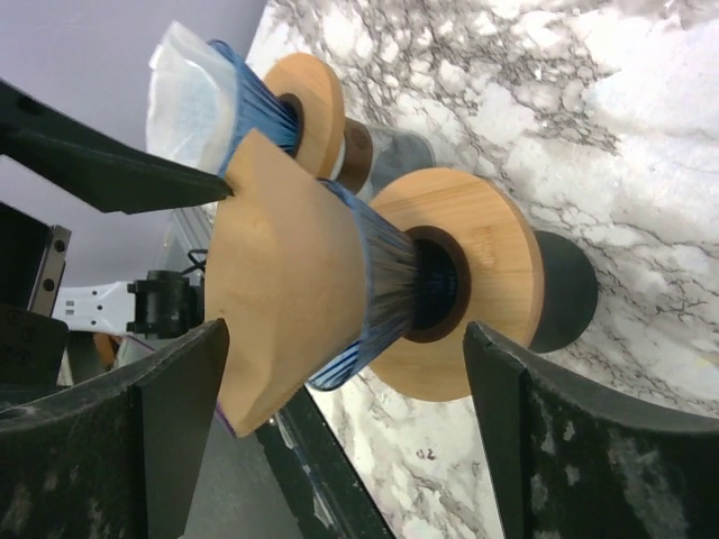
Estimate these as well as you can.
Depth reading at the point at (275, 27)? about 61.0 centimetres
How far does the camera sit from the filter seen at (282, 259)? about 16.7 centimetres
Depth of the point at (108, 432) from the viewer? about 8.0 centimetres
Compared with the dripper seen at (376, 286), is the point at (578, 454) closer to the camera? yep
